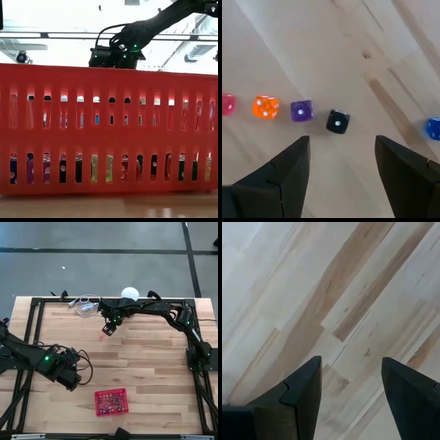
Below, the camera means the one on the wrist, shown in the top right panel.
In the image from the wrist camera, what shift lines the gripper up on the orange die at pixel (265, 107)?
Answer:
Left: 5.2 cm, then up: 1.0 cm.
What is the forward (approach-axis) distance from the jaw tips to the orange die at pixel (265, 107)?
Answer:
2.8 cm.
Along the direction of approach, how far does the purple die at pixel (301, 111) lie ahead of the tips?
Answer:
2.6 cm.
side-to-side offset of the purple die at pixel (301, 111) from fingertips
Answer:
Left: 2.8 cm.
Is the gripper going to be short of the black die at pixel (337, 121) even after moving 6 cm in the direction it points? Answer yes or no.
Answer:
No.
Vertically, in the tool's frame, how far is it from the tool tip's line to the purple die at pixel (301, 111)?
Answer:
Up: 0.8 cm.
How big is the sideways gap from the hand to the black die at pixel (337, 121), and which way?
Answer:
Left: 0.4 cm.
